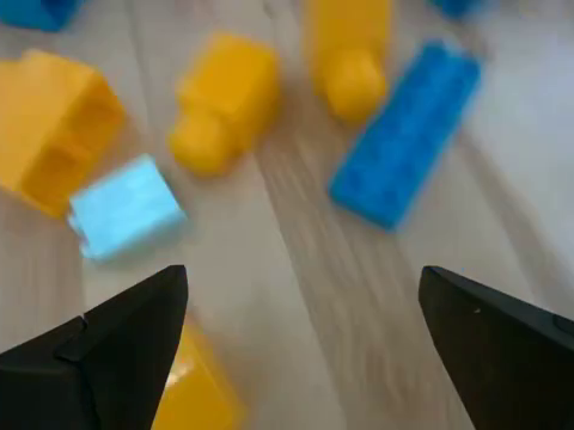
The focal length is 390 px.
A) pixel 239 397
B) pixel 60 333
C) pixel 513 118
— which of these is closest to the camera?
pixel 60 333

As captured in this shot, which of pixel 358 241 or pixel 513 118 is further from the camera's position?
pixel 513 118

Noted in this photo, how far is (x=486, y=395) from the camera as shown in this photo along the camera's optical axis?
0.081 meters

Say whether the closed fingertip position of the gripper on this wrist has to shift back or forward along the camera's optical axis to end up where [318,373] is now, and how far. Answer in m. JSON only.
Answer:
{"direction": "forward", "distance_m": 0.041}

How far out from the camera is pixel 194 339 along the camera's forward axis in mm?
155

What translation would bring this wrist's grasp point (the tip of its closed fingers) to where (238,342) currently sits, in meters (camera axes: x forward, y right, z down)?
(0.045, -0.026, 0.031)

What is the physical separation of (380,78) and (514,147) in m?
0.076

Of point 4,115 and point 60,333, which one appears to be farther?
point 4,115

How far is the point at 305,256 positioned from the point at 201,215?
0.051 meters

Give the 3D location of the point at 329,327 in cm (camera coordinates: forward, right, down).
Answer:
(15.7, 1.7, 4.6)

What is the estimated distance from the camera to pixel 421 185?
0.177m

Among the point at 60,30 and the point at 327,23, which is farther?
the point at 60,30

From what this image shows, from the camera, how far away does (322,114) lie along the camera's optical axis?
7.74 inches

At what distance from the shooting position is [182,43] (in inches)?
8.51

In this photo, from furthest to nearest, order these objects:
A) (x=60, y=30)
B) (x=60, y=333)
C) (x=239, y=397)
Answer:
(x=60, y=30) → (x=239, y=397) → (x=60, y=333)

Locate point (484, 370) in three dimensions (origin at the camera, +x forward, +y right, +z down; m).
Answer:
(0.081, 0.041, 0.032)

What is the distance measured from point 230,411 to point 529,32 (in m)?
0.242

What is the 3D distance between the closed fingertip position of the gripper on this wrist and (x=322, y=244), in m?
0.062

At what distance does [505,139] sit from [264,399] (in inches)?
6.37

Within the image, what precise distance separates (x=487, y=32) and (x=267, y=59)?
0.129 meters

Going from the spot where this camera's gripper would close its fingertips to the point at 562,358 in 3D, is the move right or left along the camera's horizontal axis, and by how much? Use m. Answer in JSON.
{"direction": "right", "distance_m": 0.038}

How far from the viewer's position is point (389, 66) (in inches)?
8.19

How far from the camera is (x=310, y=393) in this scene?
148mm

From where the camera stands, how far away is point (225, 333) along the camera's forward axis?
15.6 centimetres

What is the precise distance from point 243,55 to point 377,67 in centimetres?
5.9

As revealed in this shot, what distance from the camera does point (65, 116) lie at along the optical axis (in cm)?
16.2

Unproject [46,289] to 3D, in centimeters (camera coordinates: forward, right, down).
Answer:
(16.4, -10.6, 3.3)
